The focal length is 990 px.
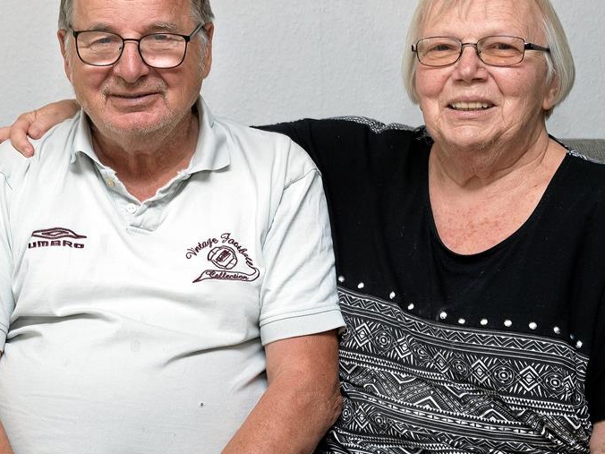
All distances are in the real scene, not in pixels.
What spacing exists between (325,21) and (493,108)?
0.79m

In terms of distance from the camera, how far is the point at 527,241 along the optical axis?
1.59 meters

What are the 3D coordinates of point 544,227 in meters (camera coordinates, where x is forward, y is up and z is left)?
(1.59, 0.00, -0.38)

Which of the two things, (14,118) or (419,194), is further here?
(14,118)

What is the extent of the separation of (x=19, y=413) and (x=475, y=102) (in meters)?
0.91

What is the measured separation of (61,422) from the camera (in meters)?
1.61

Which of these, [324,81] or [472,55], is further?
[324,81]

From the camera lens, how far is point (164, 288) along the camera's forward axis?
5.36ft

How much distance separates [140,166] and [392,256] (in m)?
0.47

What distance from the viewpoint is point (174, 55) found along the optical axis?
164 cm

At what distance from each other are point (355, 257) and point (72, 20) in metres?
0.63

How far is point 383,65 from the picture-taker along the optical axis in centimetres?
236

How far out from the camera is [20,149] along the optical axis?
1.76m

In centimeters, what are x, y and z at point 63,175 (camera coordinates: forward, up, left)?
(172, 9, 42)

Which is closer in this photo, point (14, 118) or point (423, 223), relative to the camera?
point (423, 223)

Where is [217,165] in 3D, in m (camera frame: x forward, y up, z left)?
(1.72, 0.11, 0.15)

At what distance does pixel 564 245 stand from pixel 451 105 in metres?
0.30

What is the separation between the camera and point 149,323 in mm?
1629

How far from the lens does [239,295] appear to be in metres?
1.65

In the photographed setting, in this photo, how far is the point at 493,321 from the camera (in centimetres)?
158

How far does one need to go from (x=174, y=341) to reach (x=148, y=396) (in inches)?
3.8
